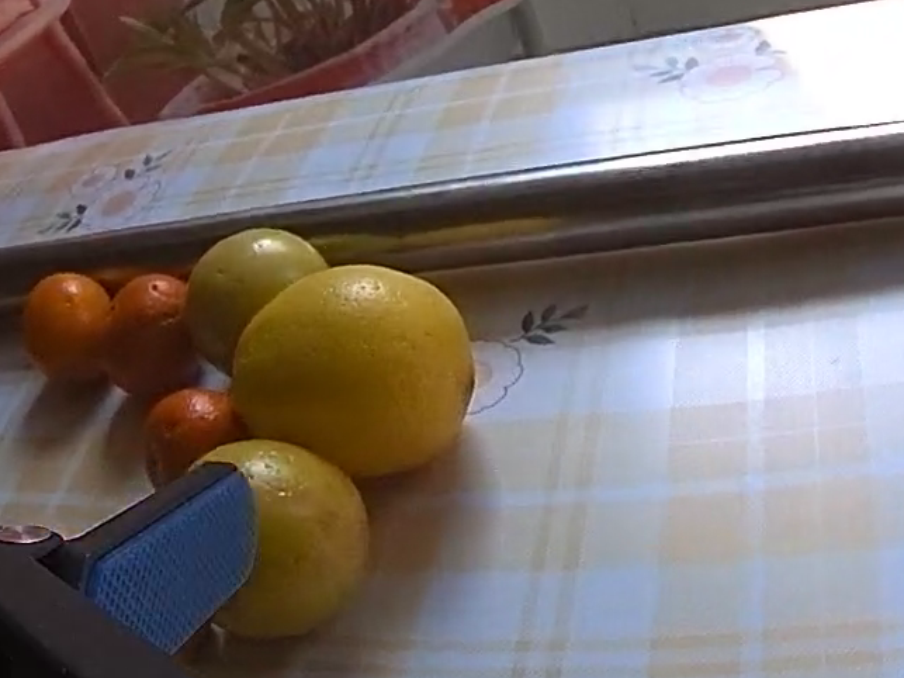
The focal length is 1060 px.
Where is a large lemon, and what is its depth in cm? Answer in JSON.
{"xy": [350, 366], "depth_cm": 24.5}
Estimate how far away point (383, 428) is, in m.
0.25
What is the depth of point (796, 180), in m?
0.30
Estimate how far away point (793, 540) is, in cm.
22.7
